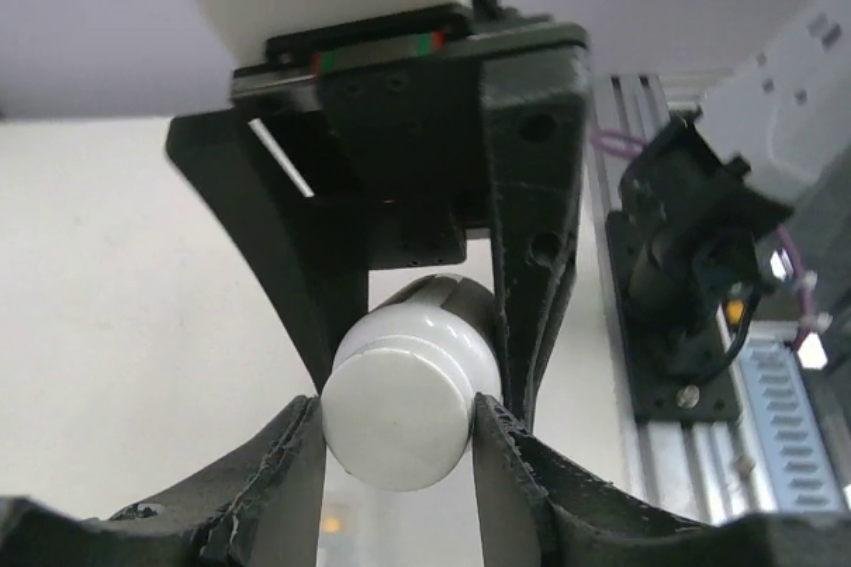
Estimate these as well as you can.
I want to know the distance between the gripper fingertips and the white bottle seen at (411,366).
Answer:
2.2 cm
